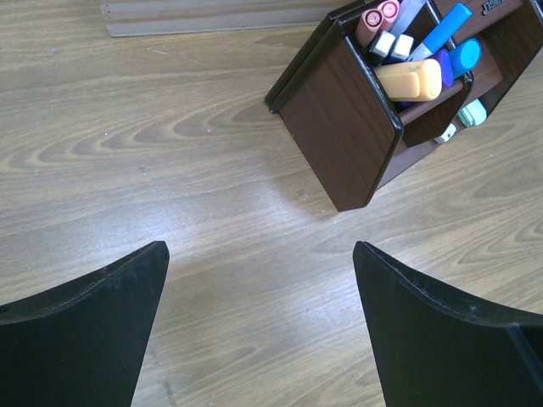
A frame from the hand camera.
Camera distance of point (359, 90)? Looks like 22 cm.
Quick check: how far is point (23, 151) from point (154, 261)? Just about 22 cm.
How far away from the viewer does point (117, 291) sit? Approximately 10 cm.
